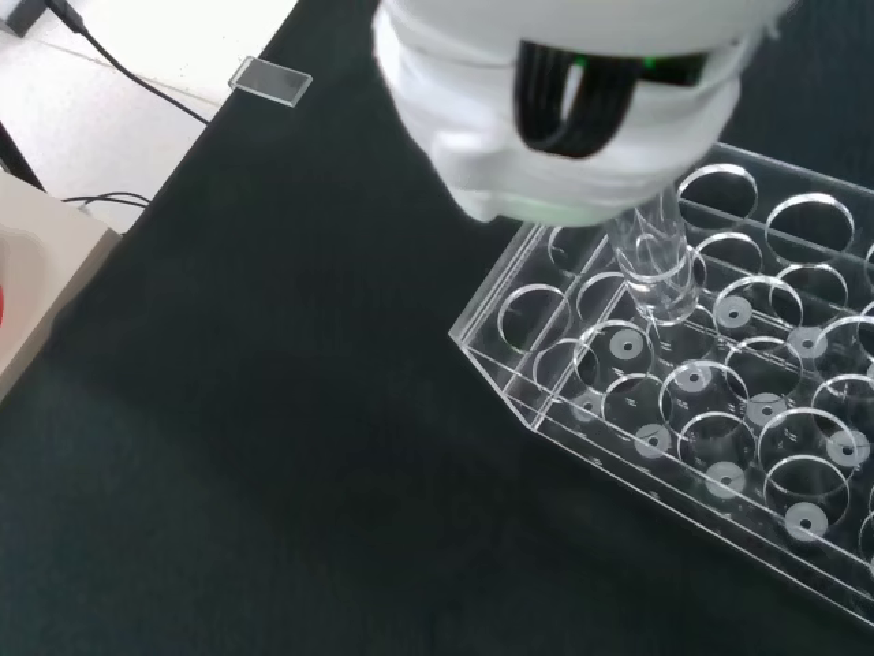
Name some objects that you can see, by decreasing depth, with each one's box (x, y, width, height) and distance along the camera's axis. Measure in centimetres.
1. beige box: [0, 171, 120, 228], 42.1 cm
2. clear glass slide: [451, 145, 423, 481], 25.8 cm

